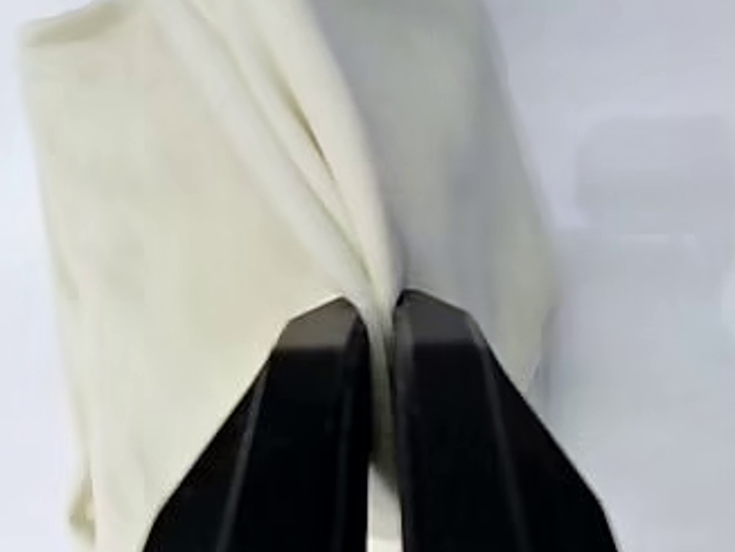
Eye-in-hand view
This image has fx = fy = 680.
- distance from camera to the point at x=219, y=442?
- about 6.8 cm
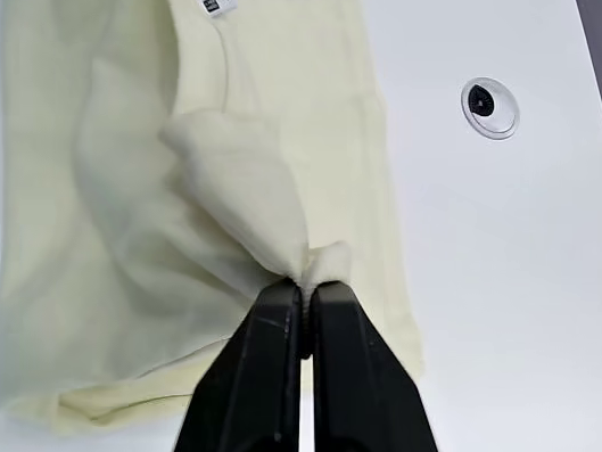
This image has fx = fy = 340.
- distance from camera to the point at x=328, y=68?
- about 26.8 cm
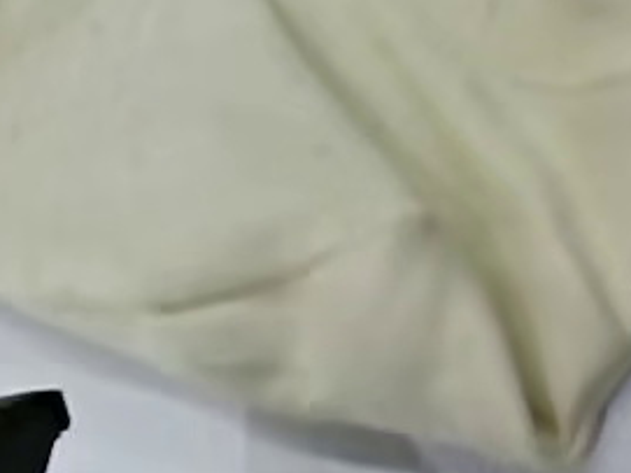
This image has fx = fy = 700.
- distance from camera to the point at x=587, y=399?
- about 9.5 cm
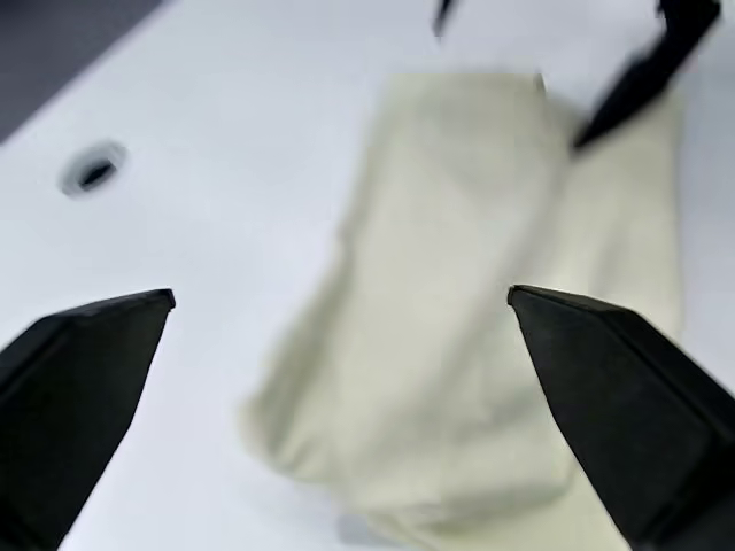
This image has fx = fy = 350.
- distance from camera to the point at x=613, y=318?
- about 6.5 cm
